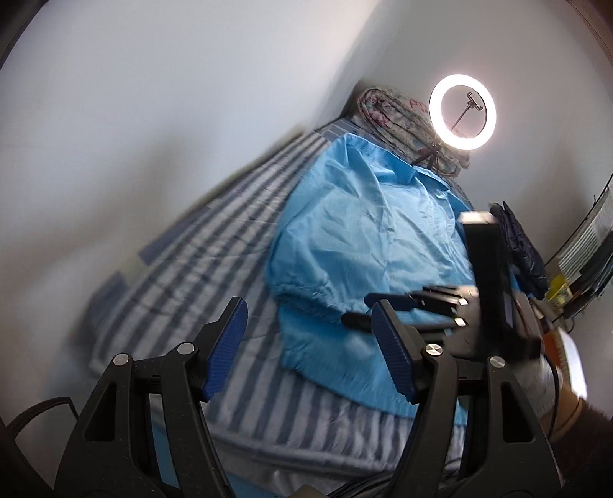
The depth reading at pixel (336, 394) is 20.6 cm.
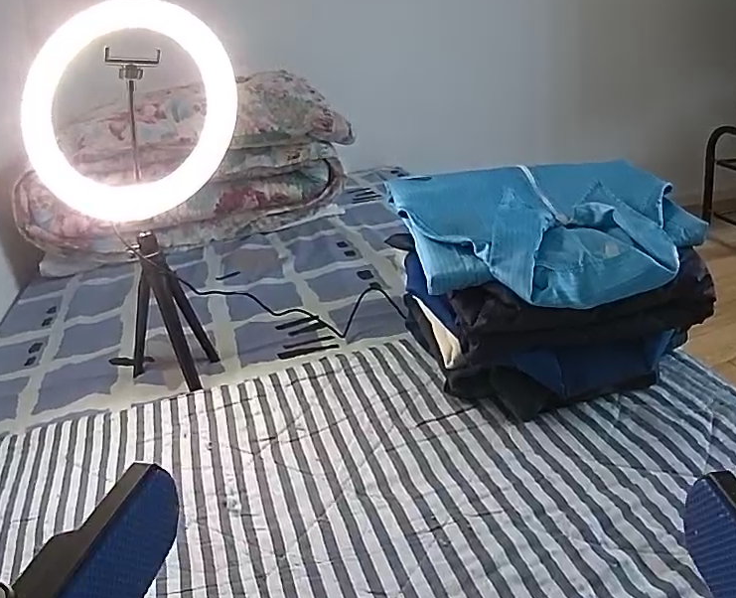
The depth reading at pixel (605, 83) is 193.5 cm.
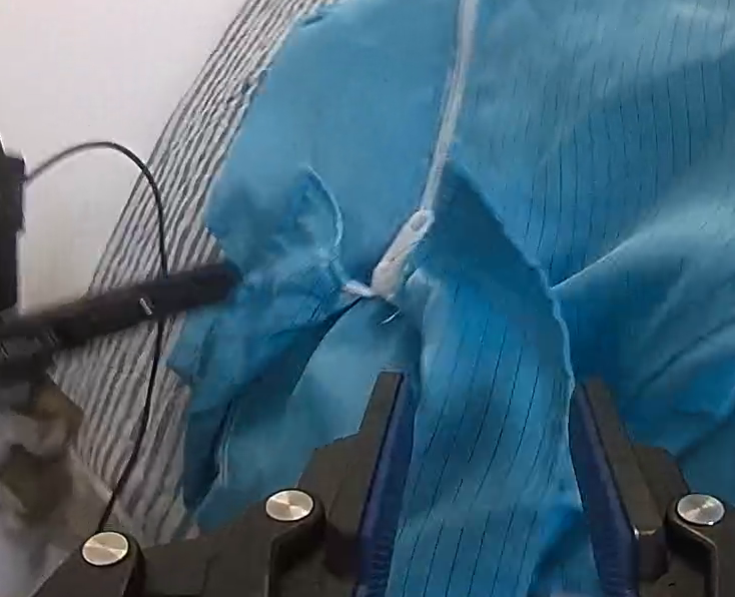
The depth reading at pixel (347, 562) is 7.9 cm.
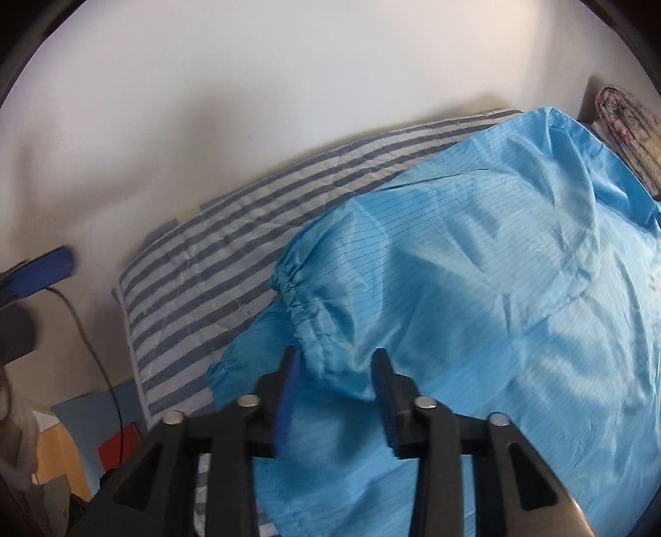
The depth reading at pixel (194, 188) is 22.2 cm.
